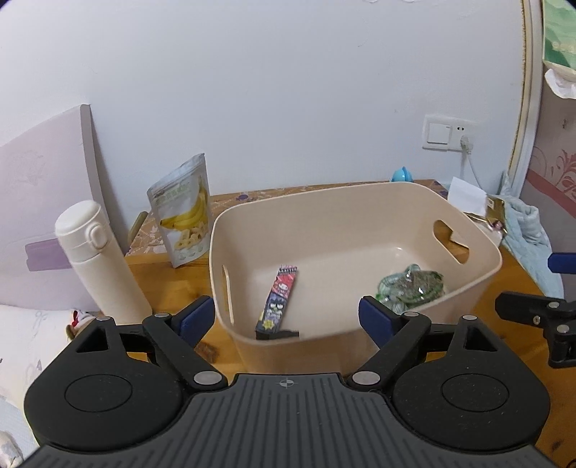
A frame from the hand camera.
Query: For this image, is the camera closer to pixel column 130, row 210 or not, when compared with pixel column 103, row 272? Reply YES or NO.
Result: NO
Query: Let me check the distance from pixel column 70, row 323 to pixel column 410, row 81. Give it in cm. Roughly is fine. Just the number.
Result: 107
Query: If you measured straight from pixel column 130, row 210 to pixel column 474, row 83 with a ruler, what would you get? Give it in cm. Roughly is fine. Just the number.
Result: 96
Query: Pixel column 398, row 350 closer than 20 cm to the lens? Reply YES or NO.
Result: YES
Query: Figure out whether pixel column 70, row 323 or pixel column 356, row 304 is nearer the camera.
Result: pixel column 356, row 304
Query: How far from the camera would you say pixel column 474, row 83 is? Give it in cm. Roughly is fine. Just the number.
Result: 49
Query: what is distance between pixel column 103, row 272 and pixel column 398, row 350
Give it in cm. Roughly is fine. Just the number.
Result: 29
